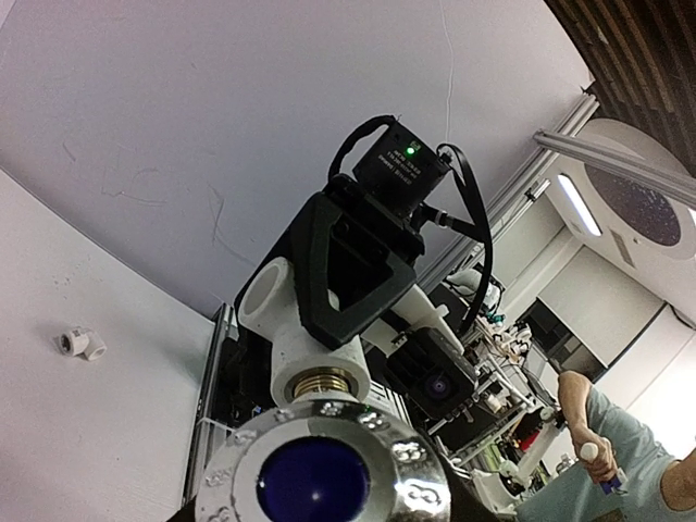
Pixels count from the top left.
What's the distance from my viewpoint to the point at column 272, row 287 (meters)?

0.153 meters

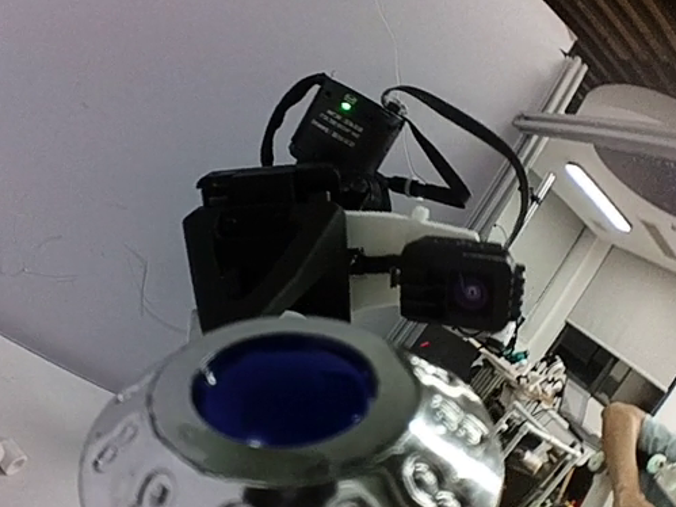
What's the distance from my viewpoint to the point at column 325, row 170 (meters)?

0.200 meters

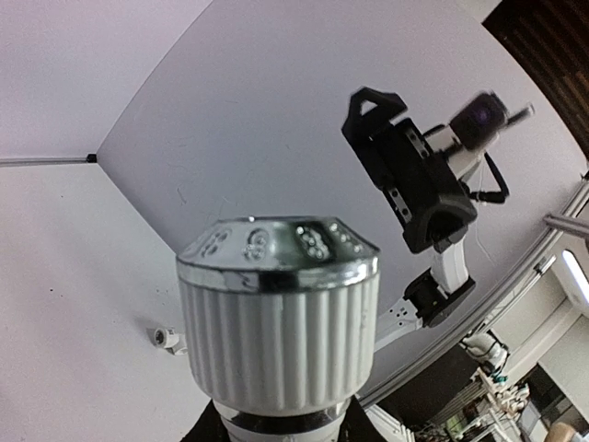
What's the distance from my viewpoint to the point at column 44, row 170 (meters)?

0.563 meters

